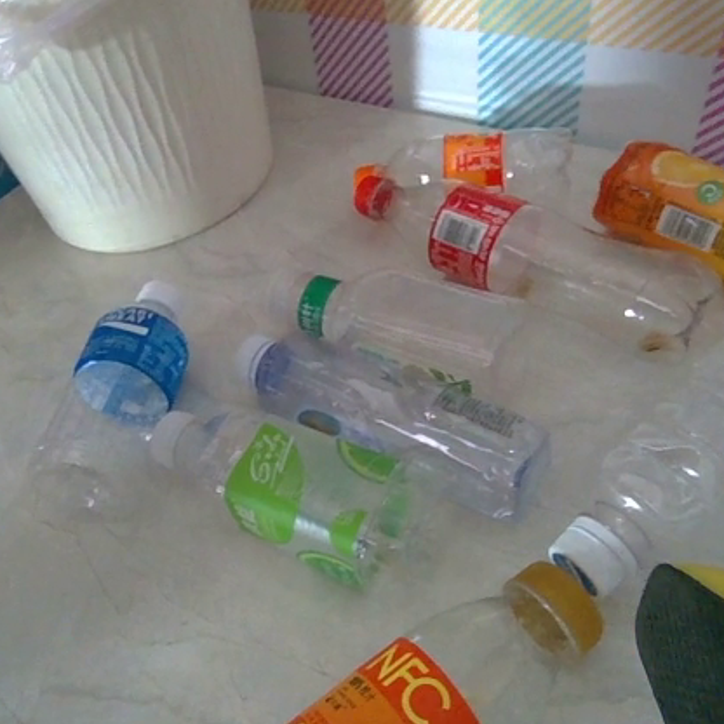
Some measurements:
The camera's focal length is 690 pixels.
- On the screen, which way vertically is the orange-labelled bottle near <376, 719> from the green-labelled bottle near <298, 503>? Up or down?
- down
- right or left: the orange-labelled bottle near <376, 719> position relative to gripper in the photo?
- right
